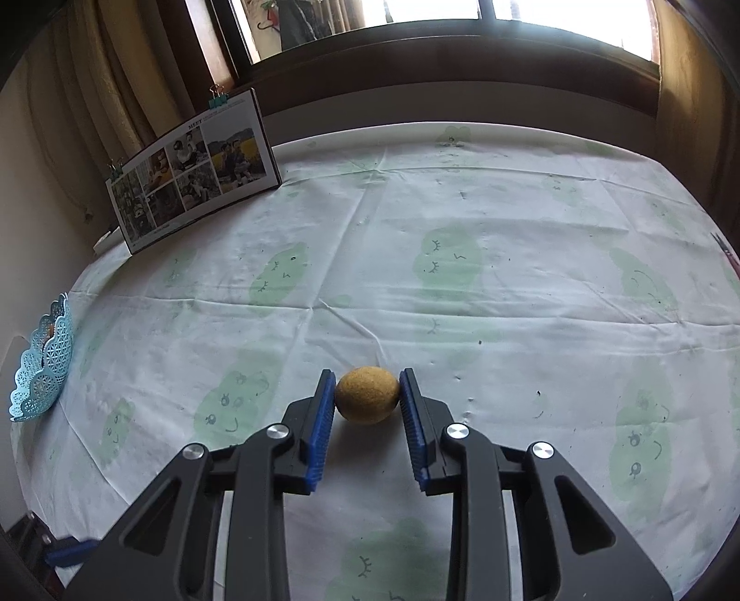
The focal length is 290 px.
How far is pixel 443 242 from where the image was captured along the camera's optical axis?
0.190m

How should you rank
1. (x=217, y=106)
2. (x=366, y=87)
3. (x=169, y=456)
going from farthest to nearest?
(x=366, y=87), (x=217, y=106), (x=169, y=456)

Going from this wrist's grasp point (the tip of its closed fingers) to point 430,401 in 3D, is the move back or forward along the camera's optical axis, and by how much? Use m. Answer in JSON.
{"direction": "back", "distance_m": 0.031}

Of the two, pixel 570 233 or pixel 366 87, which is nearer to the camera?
pixel 570 233

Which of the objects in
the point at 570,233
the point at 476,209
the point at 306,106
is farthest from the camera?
the point at 306,106

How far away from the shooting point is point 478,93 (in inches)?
17.93

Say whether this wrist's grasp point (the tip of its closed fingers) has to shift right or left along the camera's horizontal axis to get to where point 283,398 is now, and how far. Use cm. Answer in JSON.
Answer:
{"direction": "left", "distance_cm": 4.6}

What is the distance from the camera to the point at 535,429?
3.92 inches

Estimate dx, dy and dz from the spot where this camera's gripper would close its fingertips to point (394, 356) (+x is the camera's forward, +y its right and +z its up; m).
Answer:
(0.013, 0.012, 0.010)

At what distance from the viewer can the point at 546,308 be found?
13.7 centimetres

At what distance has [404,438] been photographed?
0.372ft

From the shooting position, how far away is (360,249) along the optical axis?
0.203 m

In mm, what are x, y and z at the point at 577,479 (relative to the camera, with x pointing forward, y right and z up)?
(50, 57, -47)

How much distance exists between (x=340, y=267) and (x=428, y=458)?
148mm

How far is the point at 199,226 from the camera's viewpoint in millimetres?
318

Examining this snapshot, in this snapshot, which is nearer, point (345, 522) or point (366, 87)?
point (345, 522)

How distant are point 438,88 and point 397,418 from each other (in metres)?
0.647

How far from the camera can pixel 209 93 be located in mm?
549

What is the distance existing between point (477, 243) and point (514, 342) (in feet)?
0.265

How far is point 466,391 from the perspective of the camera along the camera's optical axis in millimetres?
121

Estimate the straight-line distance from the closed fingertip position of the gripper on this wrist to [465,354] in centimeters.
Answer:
4.9

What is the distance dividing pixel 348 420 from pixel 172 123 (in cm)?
91.9

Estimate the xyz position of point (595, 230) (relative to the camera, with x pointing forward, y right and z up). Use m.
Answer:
(0.166, 0.181, 0.058)

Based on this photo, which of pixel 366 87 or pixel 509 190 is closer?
pixel 509 190

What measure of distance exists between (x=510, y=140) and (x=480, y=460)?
1.203 feet

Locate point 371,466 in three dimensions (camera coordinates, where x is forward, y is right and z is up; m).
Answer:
(0.108, 0.001, -0.070)

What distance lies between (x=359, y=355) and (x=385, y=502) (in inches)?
2.99
